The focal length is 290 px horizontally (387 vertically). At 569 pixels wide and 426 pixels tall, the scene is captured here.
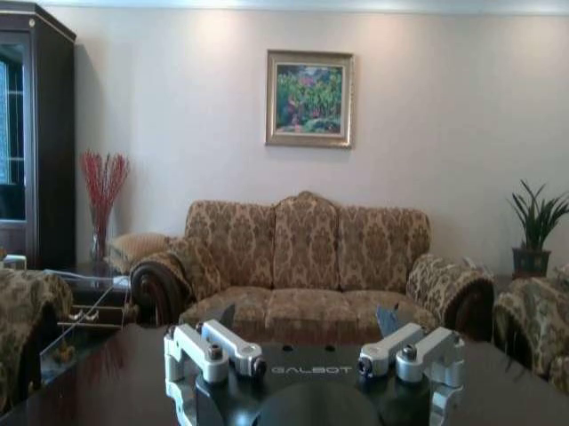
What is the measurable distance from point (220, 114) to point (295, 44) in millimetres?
858

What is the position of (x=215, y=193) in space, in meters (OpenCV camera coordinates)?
(-0.671, -0.171, 2.742)

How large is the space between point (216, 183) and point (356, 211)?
1.308 metres

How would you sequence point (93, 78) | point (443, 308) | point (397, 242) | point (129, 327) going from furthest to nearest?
point (93, 78)
point (397, 242)
point (443, 308)
point (129, 327)

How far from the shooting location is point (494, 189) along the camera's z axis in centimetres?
268.9

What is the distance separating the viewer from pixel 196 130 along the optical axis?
2732 mm

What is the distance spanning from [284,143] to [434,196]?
1.462 m

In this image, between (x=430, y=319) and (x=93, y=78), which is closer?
(x=430, y=319)

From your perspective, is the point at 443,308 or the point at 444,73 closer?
the point at 443,308

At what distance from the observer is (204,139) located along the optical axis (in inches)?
107.63

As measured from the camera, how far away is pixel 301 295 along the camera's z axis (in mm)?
2127

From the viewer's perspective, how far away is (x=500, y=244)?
8.837 ft

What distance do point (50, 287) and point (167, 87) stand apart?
1.797 metres

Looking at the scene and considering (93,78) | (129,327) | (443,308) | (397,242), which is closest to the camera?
(129,327)

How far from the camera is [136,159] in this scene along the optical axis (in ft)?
9.009

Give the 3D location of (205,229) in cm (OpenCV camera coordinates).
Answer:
(-67.4, 7.7, 241.7)

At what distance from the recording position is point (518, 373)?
3.556 feet

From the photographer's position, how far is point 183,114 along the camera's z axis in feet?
8.956

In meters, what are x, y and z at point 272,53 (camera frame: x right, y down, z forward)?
(-0.130, -1.140, 2.684)

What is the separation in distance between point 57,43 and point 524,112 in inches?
167.60

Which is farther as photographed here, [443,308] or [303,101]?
[303,101]

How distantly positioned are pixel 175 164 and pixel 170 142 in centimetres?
16.6

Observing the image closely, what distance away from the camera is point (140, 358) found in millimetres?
1088
